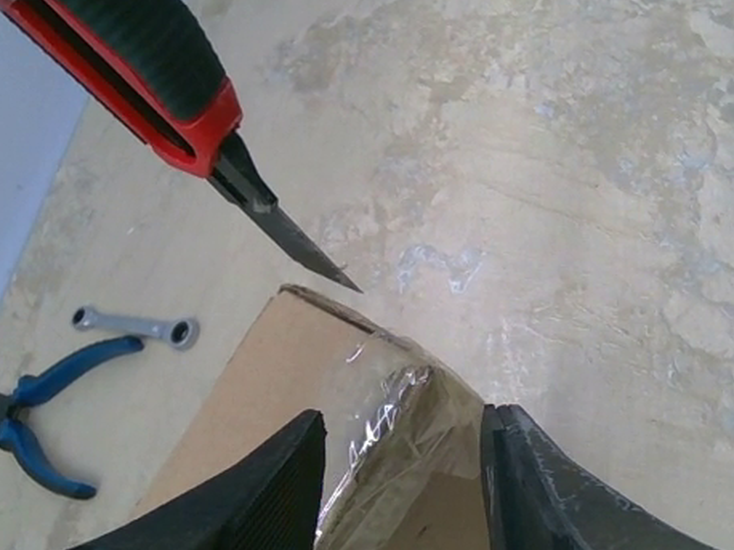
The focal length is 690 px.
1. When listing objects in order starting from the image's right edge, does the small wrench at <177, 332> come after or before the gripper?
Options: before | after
after
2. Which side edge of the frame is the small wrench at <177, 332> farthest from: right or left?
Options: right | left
right
